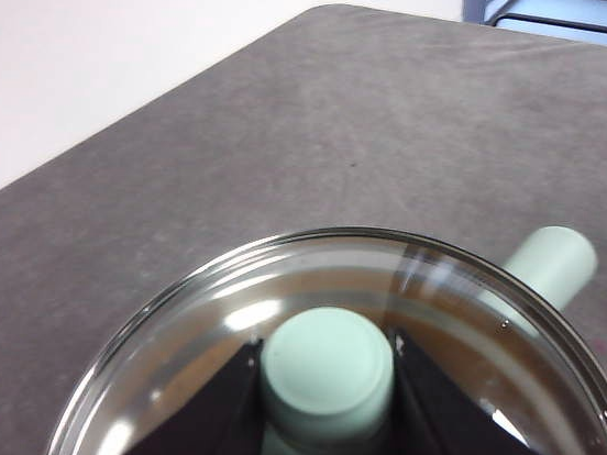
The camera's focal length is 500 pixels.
Q: Which object lies further away from the lens, point (168, 53) or point (406, 20)?
[A] point (168, 53) [B] point (406, 20)
A: [B] point (406, 20)
Q: Which object lies further away from the lens, point (186, 432) or point (190, 243)?
[A] point (190, 243) [B] point (186, 432)
A: [A] point (190, 243)
Q: Say the depth of point (8, 99).
[A] 10.0 in [B] 19.4 in
A: [B] 19.4 in
Q: At what distance from the camera does point (45, 179) appear?
[A] 20.5 in [B] 36.7 in [C] 65.9 in
A: [A] 20.5 in
Q: Range to point (297, 159)?
[A] 32.2 in [B] 12.3 in [C] 52.0 in [D] 19.9 in
A: [D] 19.9 in
Q: what is distance between point (190, 243) and point (168, 53)
[A] 7.4 in [B] 12.1 in
A: [B] 12.1 in
